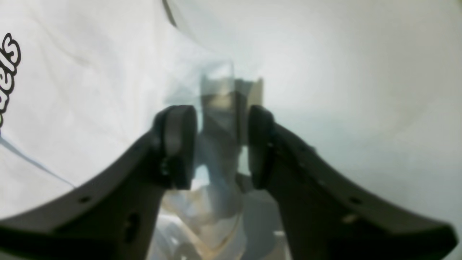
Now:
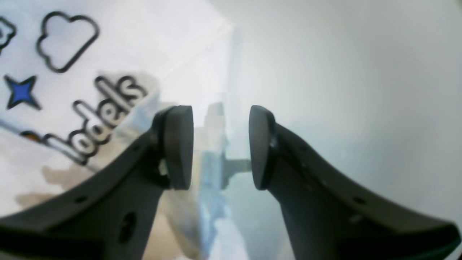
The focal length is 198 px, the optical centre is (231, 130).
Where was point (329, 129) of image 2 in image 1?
[278, 29]
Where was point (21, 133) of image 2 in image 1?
out of view
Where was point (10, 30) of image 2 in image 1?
out of view
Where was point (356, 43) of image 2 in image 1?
out of view
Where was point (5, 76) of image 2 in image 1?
out of view
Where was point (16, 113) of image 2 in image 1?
out of view
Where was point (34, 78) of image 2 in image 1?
out of view
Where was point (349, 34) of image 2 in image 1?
out of view
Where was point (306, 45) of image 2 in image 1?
out of view
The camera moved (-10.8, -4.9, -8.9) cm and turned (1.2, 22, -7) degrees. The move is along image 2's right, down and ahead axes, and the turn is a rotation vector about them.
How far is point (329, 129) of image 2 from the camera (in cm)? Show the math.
In image 1: (278, 29)
Lens distortion: small
Without the rotation = (278, 29) rotated by (-1.2, -22, 7) degrees = (212, 38)
Parallax in x = 212 - 329 = -117 px
Pixels from centre = 212 - 231 = -19 px
Depth = (focal length * move right - pixels from centre * move ahead) / parallax = (198 * (-10.8) - (-19) * (-8.9)) / (-117) = (-2138.4 - 169.1) / (-117) = -2307.5 / (-117) = 19.7 cm
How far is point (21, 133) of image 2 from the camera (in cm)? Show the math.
In image 1: out of view, so can't triangulate
Depth by eye ≈ 14.5 cm
